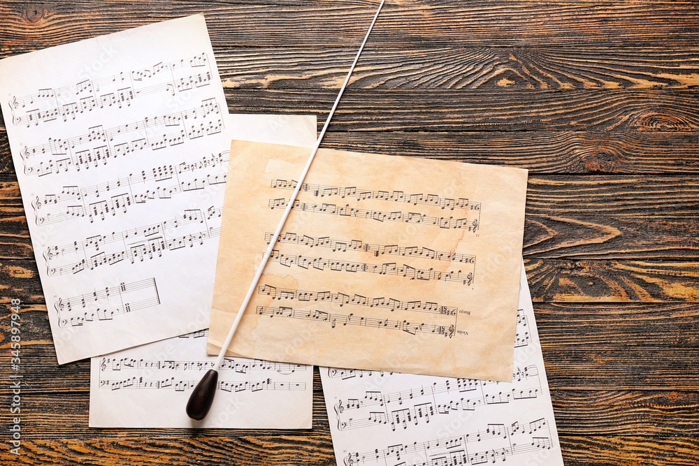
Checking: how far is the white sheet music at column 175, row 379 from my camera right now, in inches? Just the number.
25.4

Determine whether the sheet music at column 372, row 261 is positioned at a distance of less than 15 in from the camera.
No

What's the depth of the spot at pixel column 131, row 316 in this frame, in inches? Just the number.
25.6

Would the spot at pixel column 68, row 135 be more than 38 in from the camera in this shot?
No

